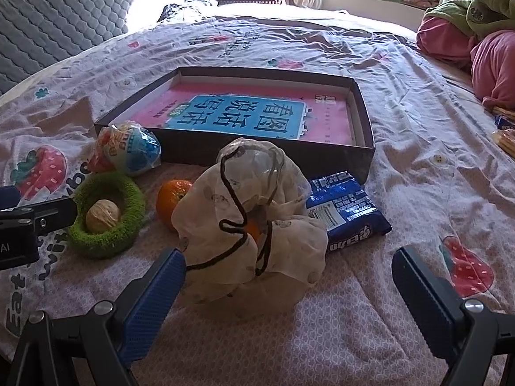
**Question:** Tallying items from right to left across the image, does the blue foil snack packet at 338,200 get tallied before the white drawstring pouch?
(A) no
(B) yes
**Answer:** B

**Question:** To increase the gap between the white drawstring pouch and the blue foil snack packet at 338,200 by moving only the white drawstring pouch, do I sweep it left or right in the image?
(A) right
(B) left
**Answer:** B

